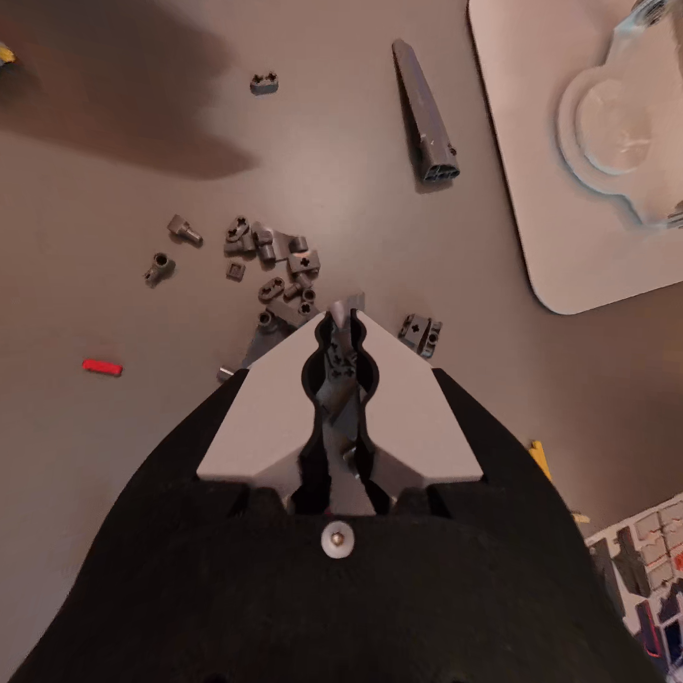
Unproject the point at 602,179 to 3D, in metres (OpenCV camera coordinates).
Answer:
(0.176, -0.109, 0.193)

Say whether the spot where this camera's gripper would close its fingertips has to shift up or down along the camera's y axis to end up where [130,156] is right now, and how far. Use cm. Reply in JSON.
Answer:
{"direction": "up", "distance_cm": 7.8}

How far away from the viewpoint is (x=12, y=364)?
13.3 cm

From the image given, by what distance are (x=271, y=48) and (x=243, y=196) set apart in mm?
85

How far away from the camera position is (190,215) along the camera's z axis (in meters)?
0.150

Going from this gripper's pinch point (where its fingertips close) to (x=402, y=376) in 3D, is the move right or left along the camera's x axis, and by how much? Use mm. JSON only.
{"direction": "right", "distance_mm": 19}

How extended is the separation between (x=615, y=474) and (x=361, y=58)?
32.1 centimetres

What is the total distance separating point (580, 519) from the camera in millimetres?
192

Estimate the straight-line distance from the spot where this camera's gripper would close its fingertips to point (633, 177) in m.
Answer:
0.231

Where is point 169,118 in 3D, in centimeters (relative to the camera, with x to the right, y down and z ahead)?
(-8.9, -11.5, 14.8)

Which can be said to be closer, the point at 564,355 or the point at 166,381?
the point at 166,381

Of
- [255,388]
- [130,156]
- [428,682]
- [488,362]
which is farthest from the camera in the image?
[488,362]

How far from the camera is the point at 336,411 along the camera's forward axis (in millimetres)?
164

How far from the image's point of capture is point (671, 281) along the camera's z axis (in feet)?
0.693

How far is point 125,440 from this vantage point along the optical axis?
0.466 ft

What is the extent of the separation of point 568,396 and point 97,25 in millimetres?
343

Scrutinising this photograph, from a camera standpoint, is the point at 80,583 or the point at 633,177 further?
the point at 633,177

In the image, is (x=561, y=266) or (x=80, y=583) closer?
(x=80, y=583)

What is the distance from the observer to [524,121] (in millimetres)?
188

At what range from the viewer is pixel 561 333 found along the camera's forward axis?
0.196m

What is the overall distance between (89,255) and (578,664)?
0.204 metres

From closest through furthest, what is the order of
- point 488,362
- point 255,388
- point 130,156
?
1. point 255,388
2. point 130,156
3. point 488,362

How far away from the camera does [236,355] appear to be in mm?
154

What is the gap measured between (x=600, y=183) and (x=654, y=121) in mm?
73

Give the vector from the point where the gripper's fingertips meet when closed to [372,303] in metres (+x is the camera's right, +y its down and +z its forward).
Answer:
(0.018, -0.008, 0.017)

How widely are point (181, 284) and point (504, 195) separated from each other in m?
0.206

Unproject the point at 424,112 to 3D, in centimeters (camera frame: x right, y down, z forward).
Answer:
(4.8, -13.4, 16.7)
